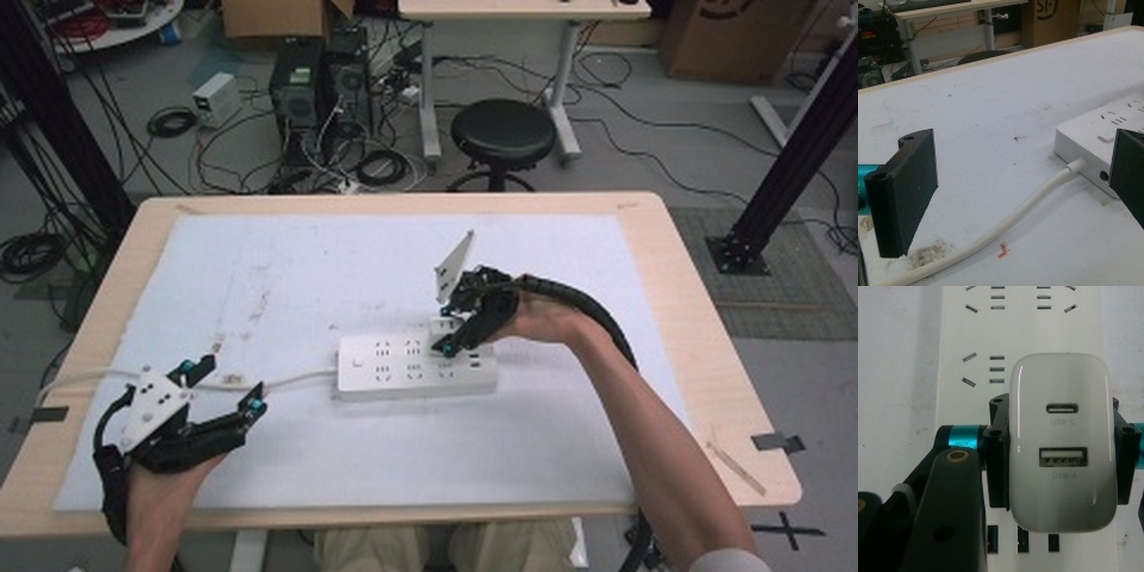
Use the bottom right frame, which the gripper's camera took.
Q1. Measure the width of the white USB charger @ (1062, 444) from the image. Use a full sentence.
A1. The white USB charger @ (1062, 444) is approximately 1.3 in in width.

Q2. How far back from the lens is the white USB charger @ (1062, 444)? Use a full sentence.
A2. The range from the camera to the white USB charger @ (1062, 444) is 3.3 in.

